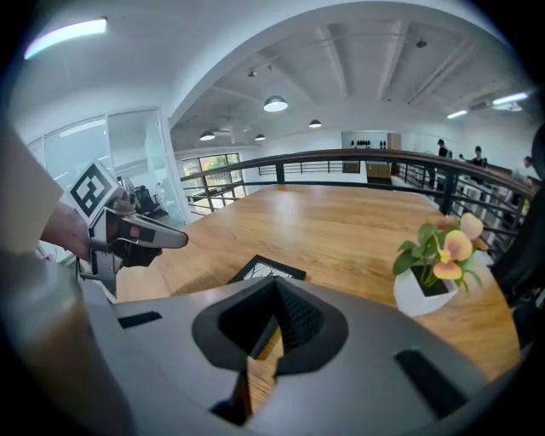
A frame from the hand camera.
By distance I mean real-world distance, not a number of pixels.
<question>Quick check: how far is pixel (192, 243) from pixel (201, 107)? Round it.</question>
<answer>Roughly 16 feet in a straight line.</answer>
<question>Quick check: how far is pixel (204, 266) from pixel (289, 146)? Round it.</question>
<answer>Roughly 22 feet in a straight line.</answer>
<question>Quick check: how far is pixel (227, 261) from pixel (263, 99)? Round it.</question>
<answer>Roughly 17 feet in a straight line.</answer>
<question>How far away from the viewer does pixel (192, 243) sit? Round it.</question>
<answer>Estimated at 1 foot.</answer>
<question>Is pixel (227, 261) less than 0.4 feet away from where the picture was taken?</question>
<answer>No.</answer>
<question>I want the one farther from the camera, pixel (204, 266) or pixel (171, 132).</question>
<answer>The more distant is pixel (171, 132).</answer>
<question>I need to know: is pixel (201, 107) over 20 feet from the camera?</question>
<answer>No.</answer>
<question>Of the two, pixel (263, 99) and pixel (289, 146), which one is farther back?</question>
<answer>Pixel (289, 146) is deeper.</answer>
